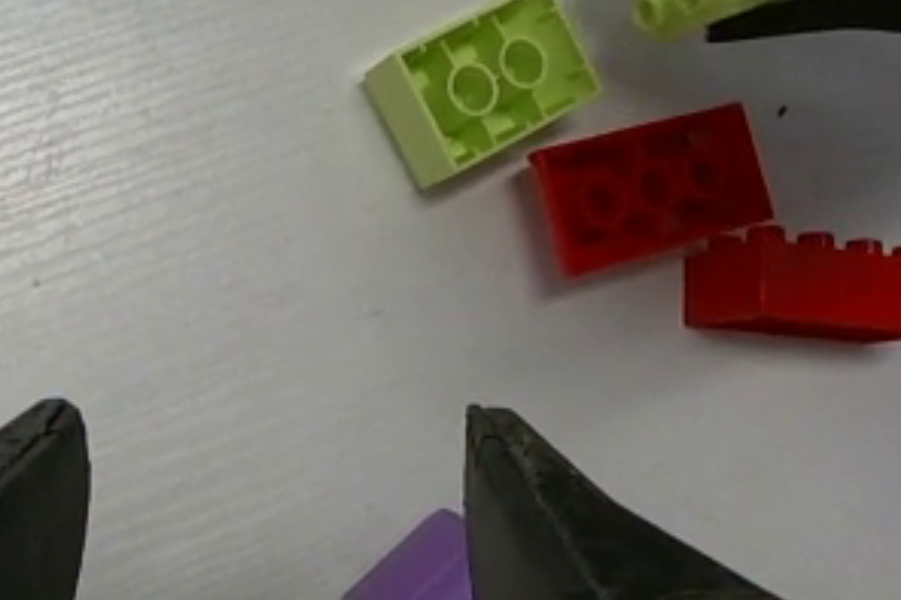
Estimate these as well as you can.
the red studded plastic brick @ column 637, row 193 depth from viewpoint (inches): 11.7
object length the lime green brick @ column 491, row 80 (inches): 2.0
true width of the red studded plastic brick @ column 637, row 193 (inches): 1.2
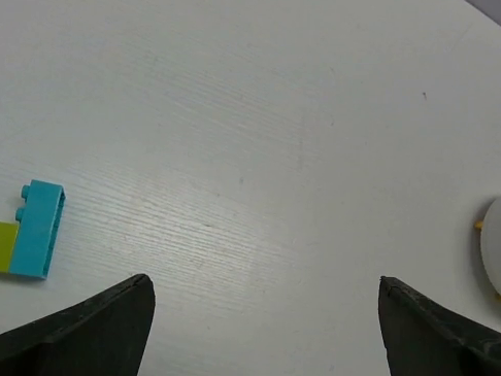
the cyan lego @ column 44, row 199 depth from viewpoint (inches): 10.8
object length the cyan lego @ column 44, row 199 (inches): 2.5
